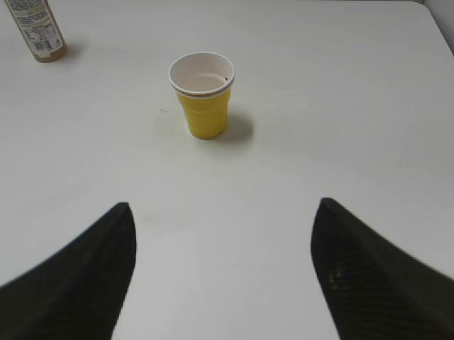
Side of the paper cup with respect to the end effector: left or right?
left
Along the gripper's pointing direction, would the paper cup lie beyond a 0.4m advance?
no
